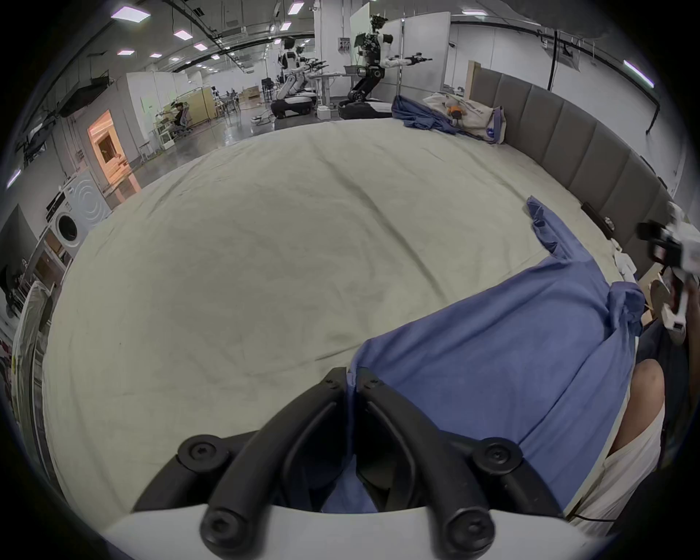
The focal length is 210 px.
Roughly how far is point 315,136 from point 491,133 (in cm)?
70.8

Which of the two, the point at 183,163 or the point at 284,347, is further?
the point at 183,163

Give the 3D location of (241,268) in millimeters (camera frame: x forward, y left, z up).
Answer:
(226, 131, 15)

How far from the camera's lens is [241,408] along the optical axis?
139mm

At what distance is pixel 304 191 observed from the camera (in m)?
0.320

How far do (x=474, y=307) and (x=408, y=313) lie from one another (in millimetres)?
68

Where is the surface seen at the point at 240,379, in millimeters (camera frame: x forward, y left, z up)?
(153, 97, -88)

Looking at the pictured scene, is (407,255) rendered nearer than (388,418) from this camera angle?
No

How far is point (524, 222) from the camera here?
289mm

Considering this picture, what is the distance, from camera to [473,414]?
126 millimetres

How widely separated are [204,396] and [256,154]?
55.9 centimetres

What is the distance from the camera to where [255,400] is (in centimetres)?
14.4

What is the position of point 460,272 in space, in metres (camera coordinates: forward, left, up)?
(0.221, -0.129, 0.010)

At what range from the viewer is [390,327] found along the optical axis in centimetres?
18.4

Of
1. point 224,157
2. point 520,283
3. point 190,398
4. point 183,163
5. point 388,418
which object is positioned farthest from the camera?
point 183,163

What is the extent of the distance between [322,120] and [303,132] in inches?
107.59

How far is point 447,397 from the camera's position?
0.136 metres

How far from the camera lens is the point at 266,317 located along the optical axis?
0.623ft

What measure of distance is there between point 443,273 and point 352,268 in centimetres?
10.4

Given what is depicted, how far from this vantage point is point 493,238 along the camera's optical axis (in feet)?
0.847

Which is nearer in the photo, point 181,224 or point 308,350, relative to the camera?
point 308,350

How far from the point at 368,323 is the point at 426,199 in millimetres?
237

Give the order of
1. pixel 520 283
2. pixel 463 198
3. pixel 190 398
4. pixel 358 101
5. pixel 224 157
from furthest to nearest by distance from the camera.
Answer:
pixel 358 101, pixel 224 157, pixel 463 198, pixel 520 283, pixel 190 398
